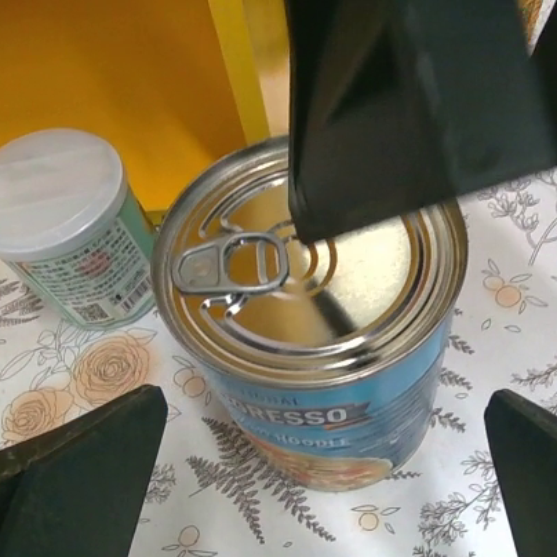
Operator: Suppose the wide steel pull-tab can at pixel x=316, y=341 is moved to where the white-lidded can at pixel x=51, y=207 now sits. Which way does it go in the image, left or right?
Options: left | right
Robot: left
Operator: Suppose one were moved onto the camera's line of sight to the other, both keeping their distances. Which of the white-lidded can at pixel x=51, y=207 or the wide steel pull-tab can at pixel x=316, y=341 would be blocked?
Options: the white-lidded can | the wide steel pull-tab can
Robot: the white-lidded can
Operator: Suppose a radar at the camera lens pinged once. Would the echo off the wide steel pull-tab can at pixel x=316, y=341 arrive after the echo off the white-lidded can at pixel x=51, y=207?
Options: yes | no
Robot: no
Operator: With x set to the wide steel pull-tab can at pixel x=316, y=341's center column, would img[:, :x] contain the white-lidded can at pixel x=51, y=207's center?
Options: yes | no
Robot: yes
Operator: Moving your eyes upward from the bottom of the picture, which do you hit first: the white-lidded can at pixel x=51, y=207 or the wide steel pull-tab can at pixel x=316, y=341?
Options: the wide steel pull-tab can | the white-lidded can
Robot: the wide steel pull-tab can
Operator: If the screen darkens row by row starting at the top, which of the white-lidded can at pixel x=51, y=207 or the wide steel pull-tab can at pixel x=316, y=341 goes dark first?
Options: the wide steel pull-tab can | the white-lidded can
Robot: the white-lidded can
